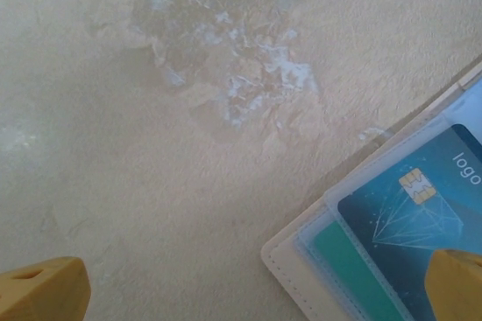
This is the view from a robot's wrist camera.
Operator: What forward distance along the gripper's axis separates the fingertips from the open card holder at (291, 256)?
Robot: For the fingertips to be even with the open card holder at (291, 256), the arm must advance 3.0 centimeters.
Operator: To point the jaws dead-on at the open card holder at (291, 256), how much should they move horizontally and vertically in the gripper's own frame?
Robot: To center the open card holder at (291, 256) on the tool axis, the gripper moves 1.5 centimeters to the right and 2.6 centimeters down.
